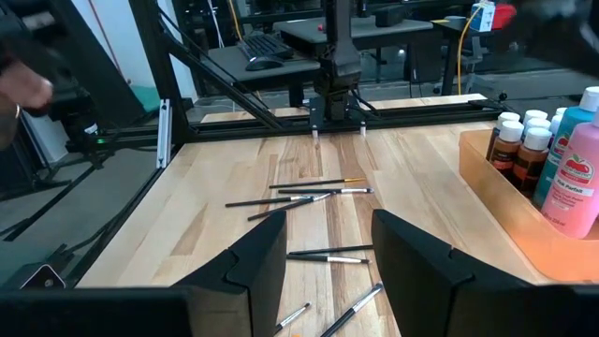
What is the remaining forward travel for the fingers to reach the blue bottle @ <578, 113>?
The blue bottle @ <578, 113> lies ahead of the gripper tips, along the gripper axis, by 25.7 cm.

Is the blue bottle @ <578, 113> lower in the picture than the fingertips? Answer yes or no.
No.

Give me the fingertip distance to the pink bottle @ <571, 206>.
Straight-line range from the fingertips to the pink bottle @ <571, 206>: 38.0 cm.

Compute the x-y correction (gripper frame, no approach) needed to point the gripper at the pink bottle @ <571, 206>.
The in-plane displacement from the gripper axis to the pink bottle @ <571, 206> amounts to 29.6 cm right and 10.8 cm down.

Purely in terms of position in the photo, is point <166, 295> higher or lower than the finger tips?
Point <166, 295> is lower in the photo.

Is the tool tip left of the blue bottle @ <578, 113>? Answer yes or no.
Yes.

